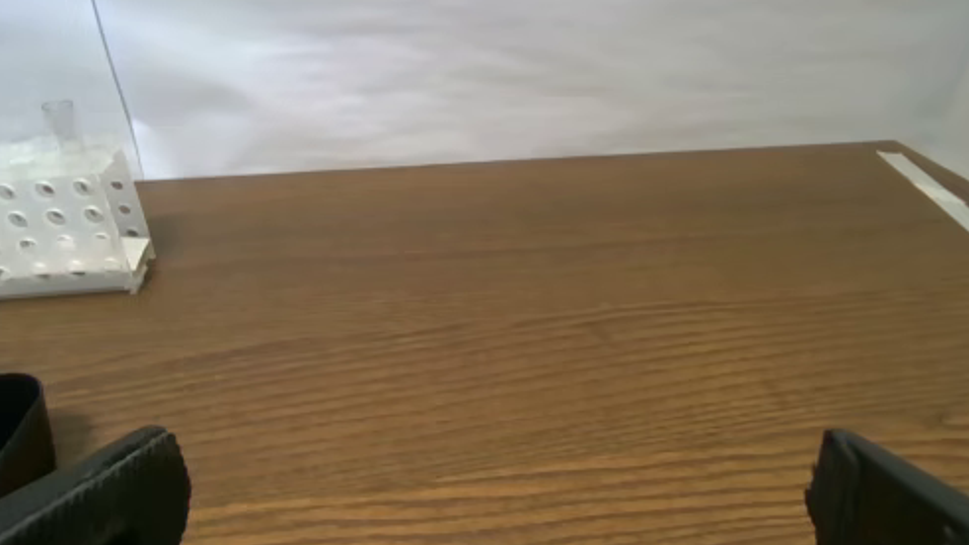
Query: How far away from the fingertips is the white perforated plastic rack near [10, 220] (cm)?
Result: The white perforated plastic rack near [10, 220] is 43.3 centimetres away.
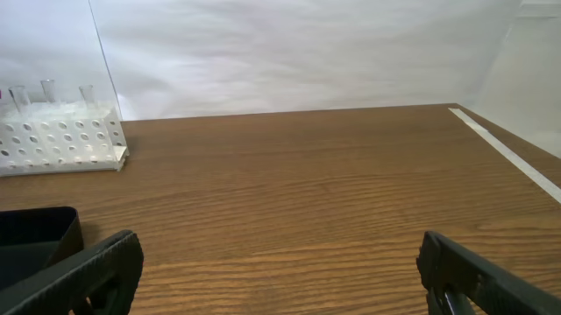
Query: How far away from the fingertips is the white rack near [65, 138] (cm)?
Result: The white rack near [65, 138] is 43.3 centimetres away.
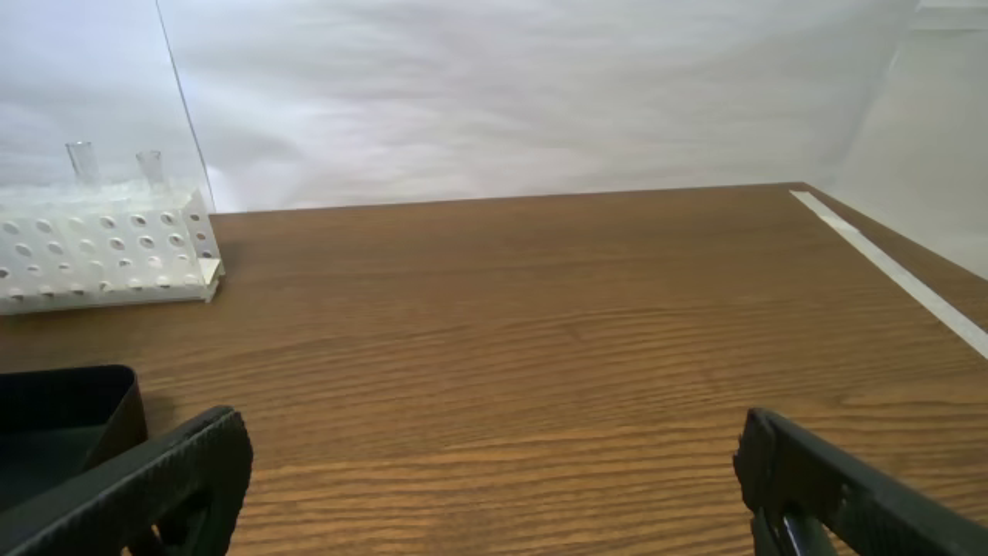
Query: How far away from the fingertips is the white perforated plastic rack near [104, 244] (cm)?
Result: The white perforated plastic rack near [104, 244] is 43.7 centimetres away.
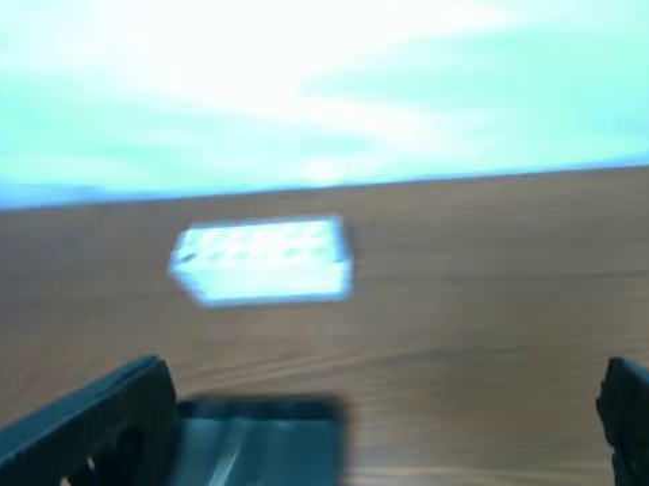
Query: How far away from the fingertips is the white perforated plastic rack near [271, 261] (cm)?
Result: The white perforated plastic rack near [271, 261] is 40.1 centimetres away.
